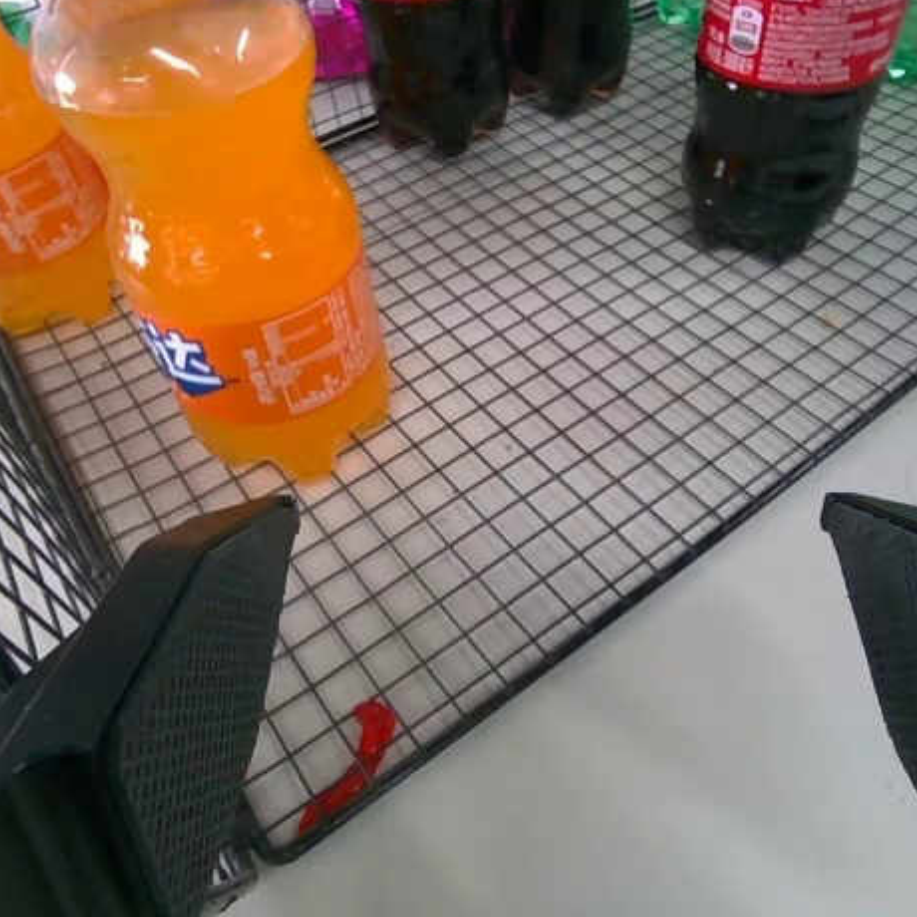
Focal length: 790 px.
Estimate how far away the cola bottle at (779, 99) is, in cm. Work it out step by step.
Real span: about 5.5 cm
Edge pixels: (695, 86), (867, 113)
Span in the image = sqrt((867 - 695)^2 + (113 - 86)^2) = 174 px
Distance from the camera = focal length * real span / span in the image = 790 * 5.5 / 174 = 25.0 cm
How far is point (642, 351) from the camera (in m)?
0.263
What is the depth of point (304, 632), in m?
0.207
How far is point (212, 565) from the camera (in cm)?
7.9
